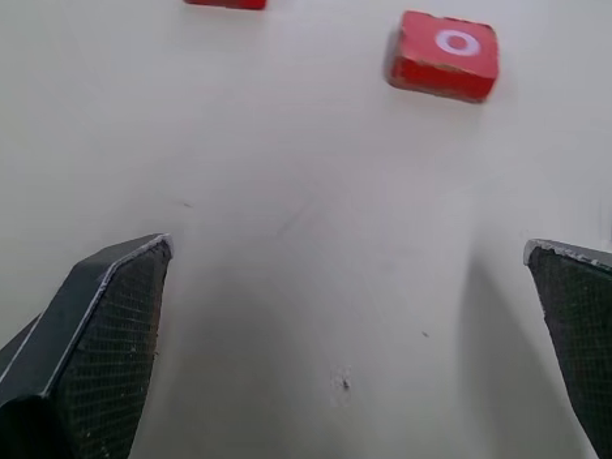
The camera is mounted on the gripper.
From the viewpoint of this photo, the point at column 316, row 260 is 0.12 m away.
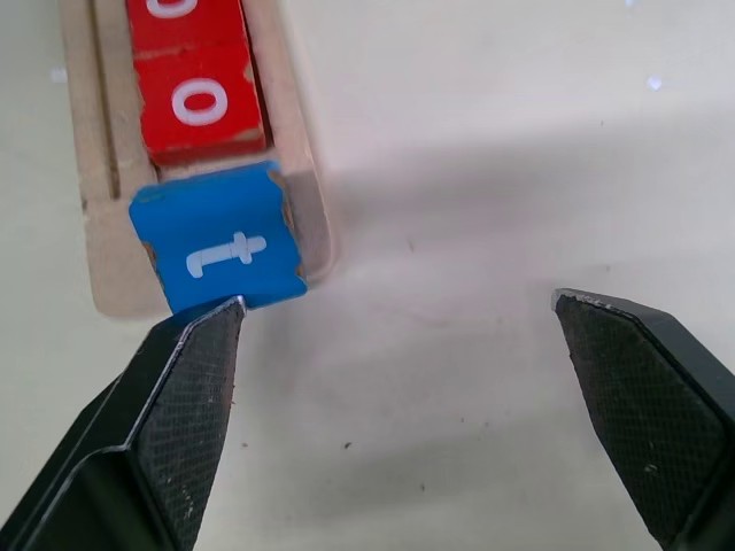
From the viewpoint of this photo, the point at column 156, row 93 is 0.12 m away.
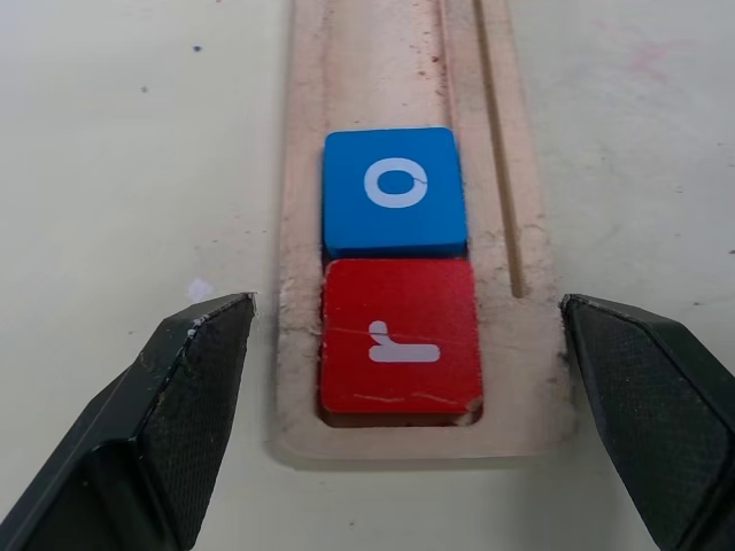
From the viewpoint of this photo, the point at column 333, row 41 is 0.13 m away.
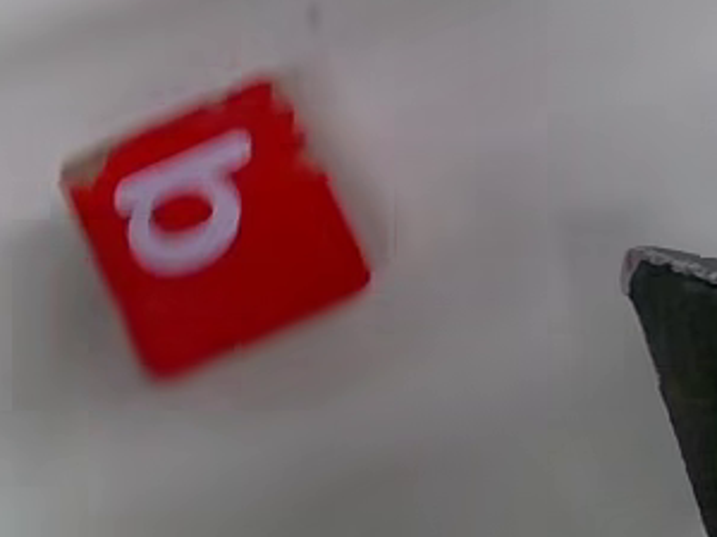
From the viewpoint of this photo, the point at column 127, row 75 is 0.12 m away.
